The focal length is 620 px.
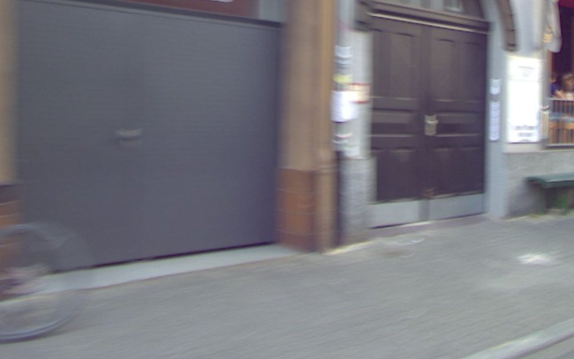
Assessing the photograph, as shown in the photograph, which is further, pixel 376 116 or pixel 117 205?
pixel 376 116

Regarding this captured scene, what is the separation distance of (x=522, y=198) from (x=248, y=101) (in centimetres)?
416

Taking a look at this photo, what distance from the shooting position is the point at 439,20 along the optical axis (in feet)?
24.7

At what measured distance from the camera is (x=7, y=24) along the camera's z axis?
4.68 m

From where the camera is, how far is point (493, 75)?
8134 mm

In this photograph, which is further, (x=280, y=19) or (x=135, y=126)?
(x=280, y=19)

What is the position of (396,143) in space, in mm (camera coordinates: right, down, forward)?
(1300, -406, 7272)

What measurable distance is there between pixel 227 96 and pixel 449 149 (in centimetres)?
321

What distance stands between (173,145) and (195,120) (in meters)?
0.31

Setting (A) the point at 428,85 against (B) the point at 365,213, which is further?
(A) the point at 428,85

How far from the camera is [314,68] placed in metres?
6.21

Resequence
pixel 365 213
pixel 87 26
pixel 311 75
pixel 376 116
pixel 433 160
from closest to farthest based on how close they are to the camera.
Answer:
pixel 87 26, pixel 311 75, pixel 365 213, pixel 376 116, pixel 433 160

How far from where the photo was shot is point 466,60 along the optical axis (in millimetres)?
7907

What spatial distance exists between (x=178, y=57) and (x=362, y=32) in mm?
1984

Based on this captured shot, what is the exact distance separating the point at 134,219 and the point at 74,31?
164cm

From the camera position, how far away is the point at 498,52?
26.4 feet

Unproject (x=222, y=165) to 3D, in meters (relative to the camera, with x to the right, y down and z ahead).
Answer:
(-0.61, -0.14, 6.19)

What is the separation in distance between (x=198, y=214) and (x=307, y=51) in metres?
1.87

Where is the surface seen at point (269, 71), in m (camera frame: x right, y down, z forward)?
(-0.18, -1.07, 6.38)

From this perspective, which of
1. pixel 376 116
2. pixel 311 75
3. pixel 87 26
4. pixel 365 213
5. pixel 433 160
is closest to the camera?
pixel 87 26

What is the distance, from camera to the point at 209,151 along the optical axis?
610 centimetres

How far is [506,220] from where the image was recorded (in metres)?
7.82

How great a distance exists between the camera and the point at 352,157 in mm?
6470
